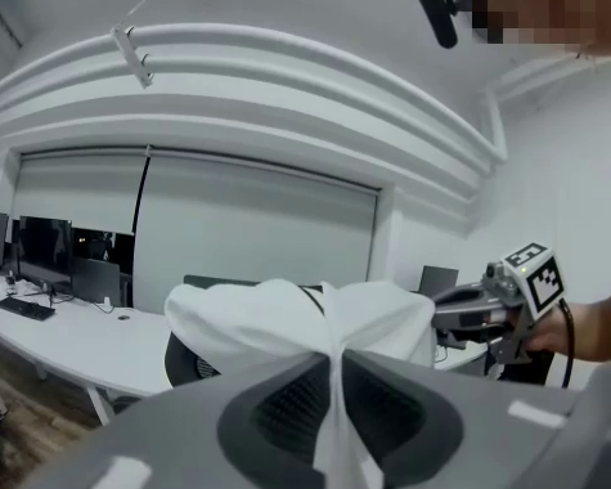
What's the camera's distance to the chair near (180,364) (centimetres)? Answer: approx. 18.3 centimetres
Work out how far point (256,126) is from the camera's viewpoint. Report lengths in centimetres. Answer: approx. 110.8 centimetres
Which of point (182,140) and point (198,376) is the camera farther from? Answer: point (182,140)
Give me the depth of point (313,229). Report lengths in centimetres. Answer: approx. 138.0 centimetres
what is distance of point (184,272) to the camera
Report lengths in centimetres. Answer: approx. 118.4 centimetres
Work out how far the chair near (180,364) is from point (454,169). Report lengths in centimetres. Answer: approx. 194.8 centimetres
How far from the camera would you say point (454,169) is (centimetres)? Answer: approx. 130.9 centimetres
